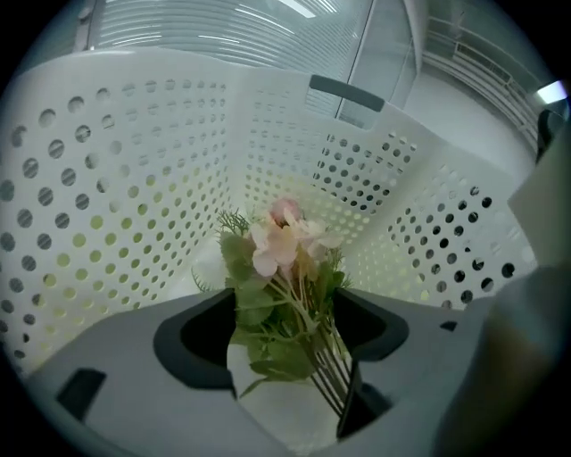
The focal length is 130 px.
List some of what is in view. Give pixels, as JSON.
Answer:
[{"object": "stems", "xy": [332, 379]}, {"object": "flowers", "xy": [280, 236]}]

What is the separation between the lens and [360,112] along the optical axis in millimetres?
794
